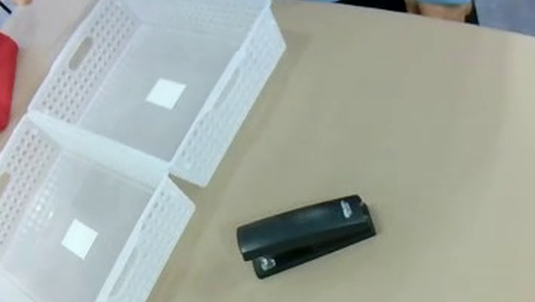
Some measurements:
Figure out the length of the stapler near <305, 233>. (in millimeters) 116 millimeters.
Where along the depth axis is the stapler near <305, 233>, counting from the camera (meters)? 0.464 meters.
